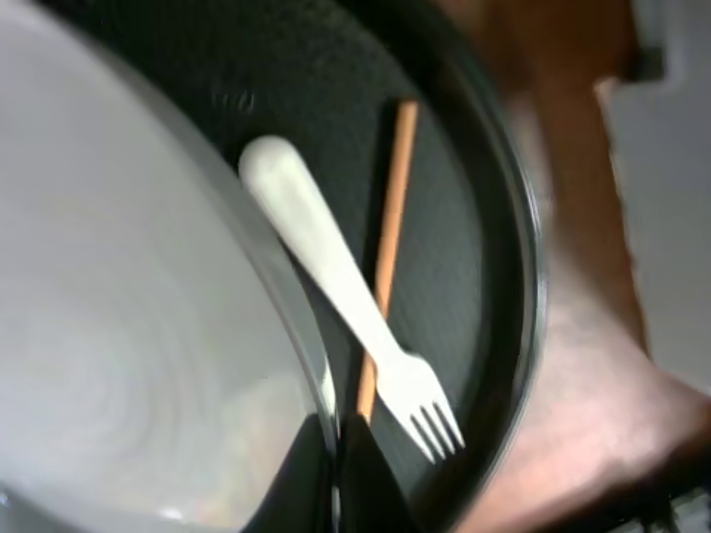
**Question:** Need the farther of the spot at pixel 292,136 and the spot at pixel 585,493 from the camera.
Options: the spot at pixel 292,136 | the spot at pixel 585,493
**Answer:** the spot at pixel 585,493

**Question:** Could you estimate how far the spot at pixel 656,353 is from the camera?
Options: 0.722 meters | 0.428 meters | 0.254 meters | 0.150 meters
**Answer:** 0.254 meters

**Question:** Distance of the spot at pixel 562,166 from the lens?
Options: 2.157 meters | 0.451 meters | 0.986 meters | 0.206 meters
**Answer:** 0.206 meters

